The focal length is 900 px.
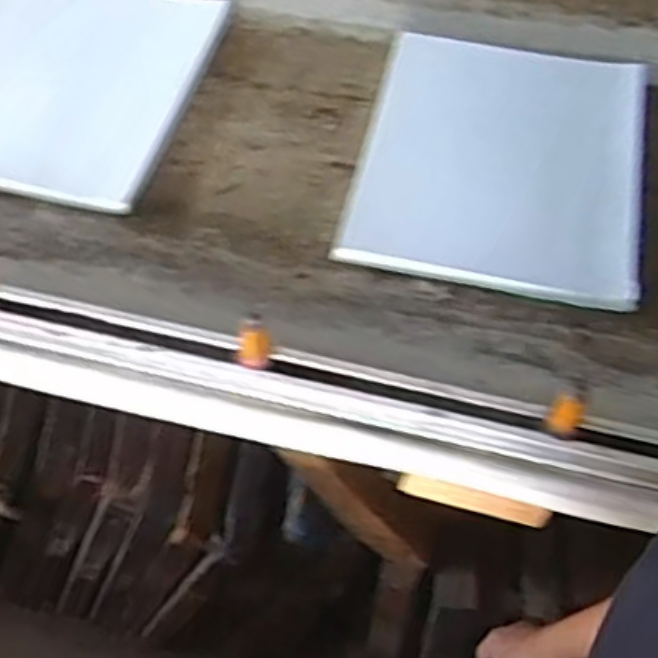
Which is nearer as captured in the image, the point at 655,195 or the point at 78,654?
the point at 655,195

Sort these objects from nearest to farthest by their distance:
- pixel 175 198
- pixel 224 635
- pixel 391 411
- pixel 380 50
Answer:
pixel 391 411
pixel 175 198
pixel 380 50
pixel 224 635

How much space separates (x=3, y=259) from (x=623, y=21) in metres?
0.62

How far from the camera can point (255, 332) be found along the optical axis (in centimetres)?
53.8

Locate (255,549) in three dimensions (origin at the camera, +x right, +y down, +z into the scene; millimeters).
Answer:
(-81, 243, 998)

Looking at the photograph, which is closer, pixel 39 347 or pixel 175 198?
pixel 39 347

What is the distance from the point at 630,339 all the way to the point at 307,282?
0.755 ft

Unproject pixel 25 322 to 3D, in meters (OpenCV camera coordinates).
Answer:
(-0.196, -0.004, 0.579)

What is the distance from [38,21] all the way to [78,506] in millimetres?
558

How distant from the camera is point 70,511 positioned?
106.9 centimetres

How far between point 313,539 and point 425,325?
1.436ft

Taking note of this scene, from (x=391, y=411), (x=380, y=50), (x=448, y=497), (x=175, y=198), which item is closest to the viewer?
(x=391, y=411)

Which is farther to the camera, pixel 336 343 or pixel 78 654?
pixel 78 654

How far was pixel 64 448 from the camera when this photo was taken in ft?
3.36

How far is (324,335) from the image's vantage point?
621mm

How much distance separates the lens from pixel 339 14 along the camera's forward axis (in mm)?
850

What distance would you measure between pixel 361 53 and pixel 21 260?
1.180ft

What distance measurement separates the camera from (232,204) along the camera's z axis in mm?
693

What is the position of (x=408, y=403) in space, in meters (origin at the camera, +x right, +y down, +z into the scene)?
(0.048, 0.046, 0.558)

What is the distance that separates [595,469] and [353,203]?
27.6 centimetres

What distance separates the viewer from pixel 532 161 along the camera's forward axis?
74.5 centimetres

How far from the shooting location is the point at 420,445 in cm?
57.2

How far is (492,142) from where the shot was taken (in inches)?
29.61
